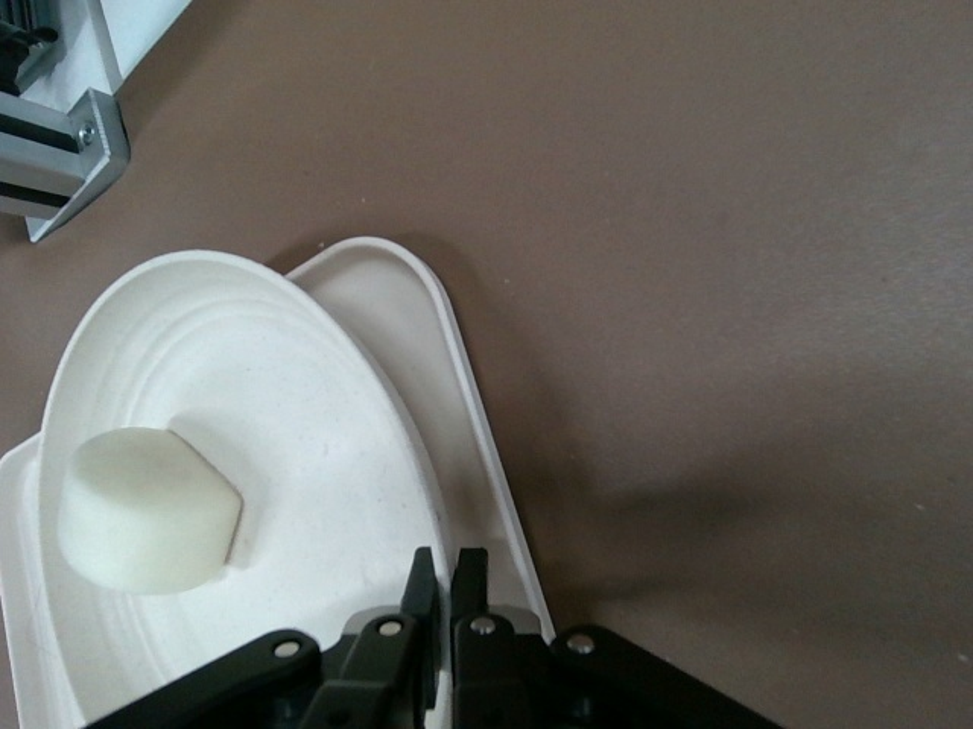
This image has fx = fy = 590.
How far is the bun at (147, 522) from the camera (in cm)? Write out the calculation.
Real size ~ 5.5 cm
Endpoints: (135, 595), (163, 430)
Size in pixels = sqrt((163 - 135)**2 + (595 - 430)**2) = 167 px
Distance from the camera = focal length * real size / size in pixels = 590 * 5.5 / 167 = 19.4 cm
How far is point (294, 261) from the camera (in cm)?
21.8
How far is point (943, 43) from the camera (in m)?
0.126
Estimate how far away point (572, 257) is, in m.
0.166
